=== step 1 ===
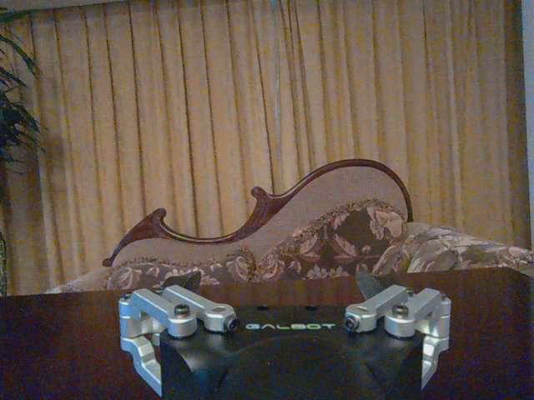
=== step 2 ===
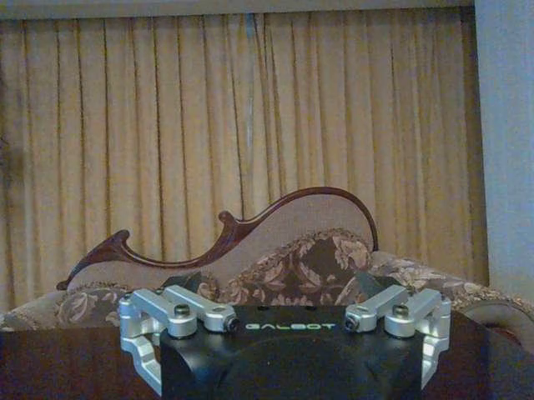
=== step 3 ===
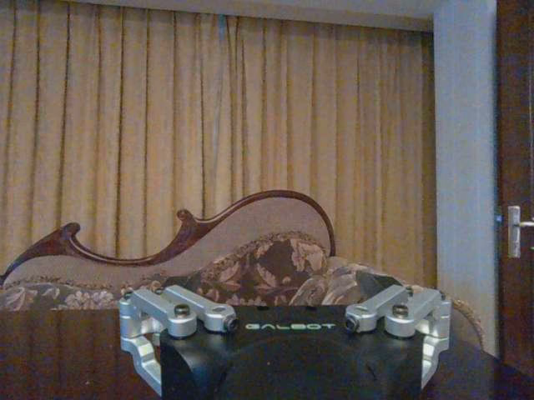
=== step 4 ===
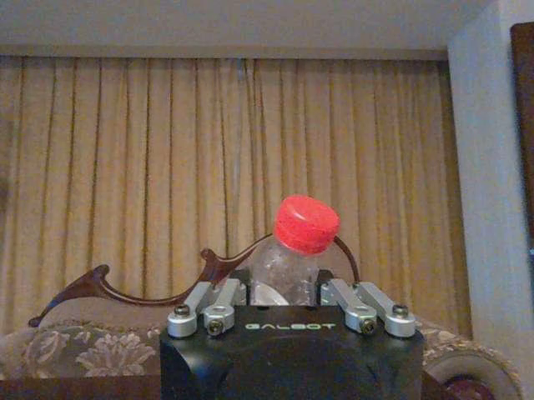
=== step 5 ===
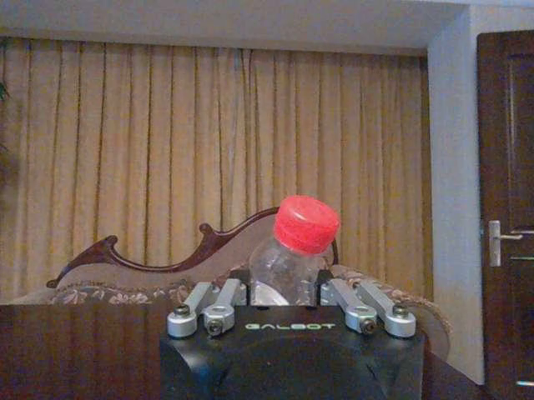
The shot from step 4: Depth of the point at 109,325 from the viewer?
148 cm
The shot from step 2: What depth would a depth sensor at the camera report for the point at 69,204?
222 cm
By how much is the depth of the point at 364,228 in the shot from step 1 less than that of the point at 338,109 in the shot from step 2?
83 cm
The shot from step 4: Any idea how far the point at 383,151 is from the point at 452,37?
80 cm
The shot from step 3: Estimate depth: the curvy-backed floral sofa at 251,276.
142 cm
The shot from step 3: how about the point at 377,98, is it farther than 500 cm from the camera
no
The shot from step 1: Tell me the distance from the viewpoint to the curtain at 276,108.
221 cm
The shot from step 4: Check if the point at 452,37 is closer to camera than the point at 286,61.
yes
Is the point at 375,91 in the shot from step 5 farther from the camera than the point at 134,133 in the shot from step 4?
yes
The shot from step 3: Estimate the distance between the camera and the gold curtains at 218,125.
221 cm
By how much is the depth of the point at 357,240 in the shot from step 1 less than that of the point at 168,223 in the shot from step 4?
79 cm
